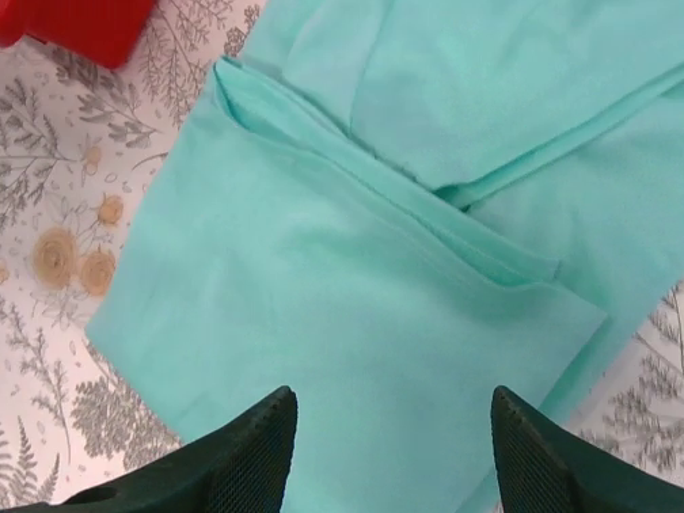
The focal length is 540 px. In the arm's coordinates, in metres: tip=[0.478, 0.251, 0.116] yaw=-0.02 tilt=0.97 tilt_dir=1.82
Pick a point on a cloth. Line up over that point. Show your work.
Cloth: at (352, 289)
Where the gripper would land: (460, 383)
Error right in the image ≈ -0.051 m
Error up in the image ≈ 0.041 m
Image right, in the arm's axes = (cos(yaw), sin(yaw)) = (cos(-0.02), sin(-0.02)) = (1.000, -0.020)
Image up, in the arm's axes = (-sin(yaw), cos(yaw)) = (0.020, 1.000)
Move = error right * image right + error up * image up = -0.051 * (1.000, -0.020) + 0.041 * (0.020, 1.000) = (-0.050, 0.042) m
Goal = tip + move = (0.478, 0.251) + (-0.050, 0.042) = (0.428, 0.293) m
Distance to move = sqrt((-0.050)^2 + 0.042^2) = 0.065 m
Already lined up (within 0.02 m)? 0.065 >= 0.02, so no
